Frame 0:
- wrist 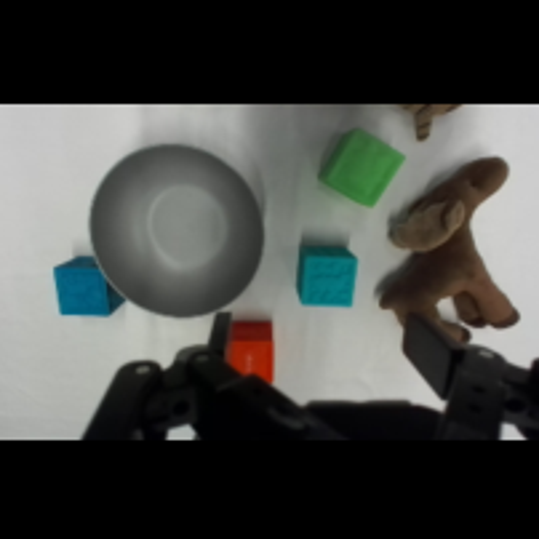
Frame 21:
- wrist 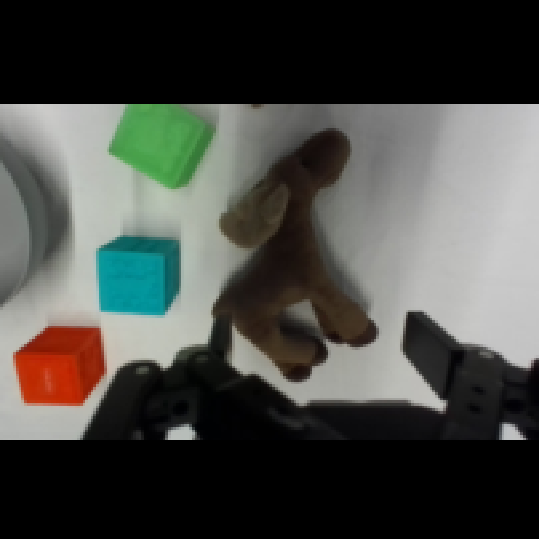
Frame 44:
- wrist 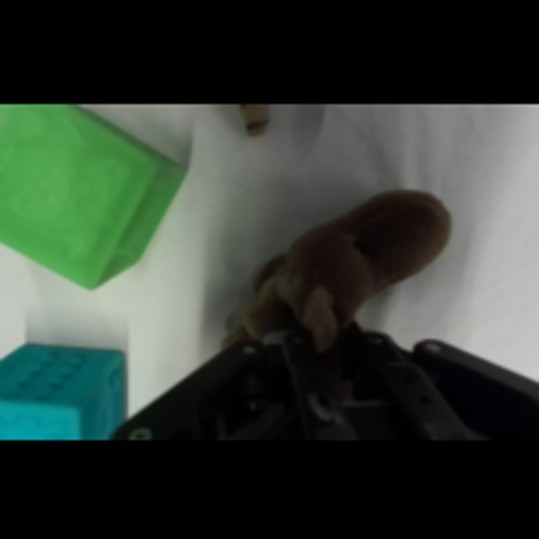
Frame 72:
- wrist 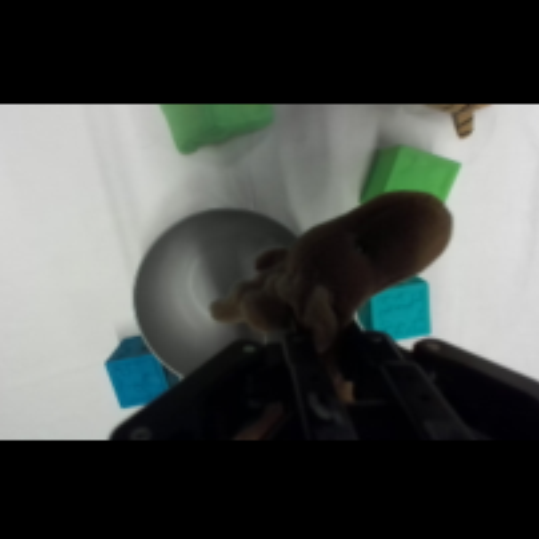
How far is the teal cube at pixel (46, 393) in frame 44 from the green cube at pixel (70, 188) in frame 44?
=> 9.2 cm
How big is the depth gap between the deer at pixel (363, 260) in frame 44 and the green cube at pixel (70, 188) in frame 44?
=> 2.0 cm
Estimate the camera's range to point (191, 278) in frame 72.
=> 34.8 cm
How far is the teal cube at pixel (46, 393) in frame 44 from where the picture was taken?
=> 13.8 cm
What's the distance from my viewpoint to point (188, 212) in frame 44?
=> 16.1 cm
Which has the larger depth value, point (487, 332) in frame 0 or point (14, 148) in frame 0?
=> point (487, 332) in frame 0
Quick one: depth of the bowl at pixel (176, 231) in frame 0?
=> 38.1 cm
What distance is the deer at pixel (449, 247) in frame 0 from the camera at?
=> 34.3 cm
